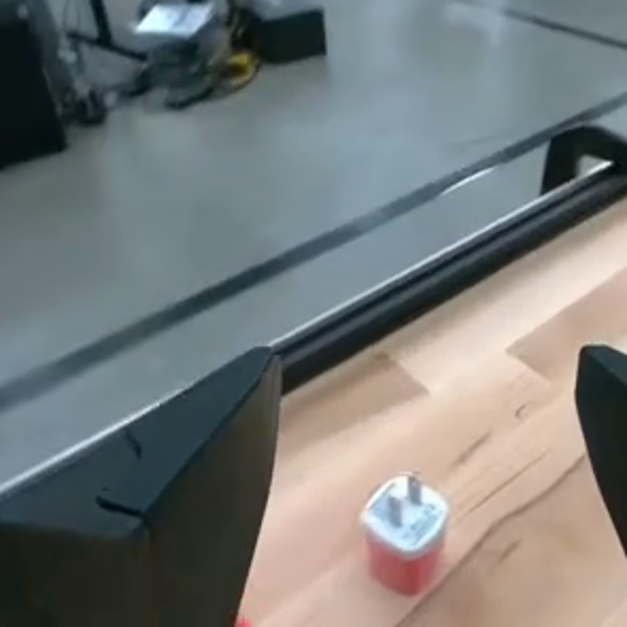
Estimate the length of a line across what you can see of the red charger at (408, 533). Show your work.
Actual size ≈ 3.2 cm
Opposite edges: (362, 526), (443, 540)
Size in pixels = √((443 − 362)² + (540 − 526)²) = 82 px
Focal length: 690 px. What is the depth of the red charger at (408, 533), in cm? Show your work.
Distance from the camera = focal length × actual size ÷ size in pixels = 690 × 3.2 ÷ 82 = 26.9 cm
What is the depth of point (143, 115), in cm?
275.0
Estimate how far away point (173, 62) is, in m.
3.165
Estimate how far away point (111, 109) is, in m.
2.835
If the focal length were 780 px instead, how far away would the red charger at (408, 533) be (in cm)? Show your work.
Distance from the camera = focal length × actual size ÷ size in pixels = 780 × 3.2 ÷ 82 = 30.4 cm
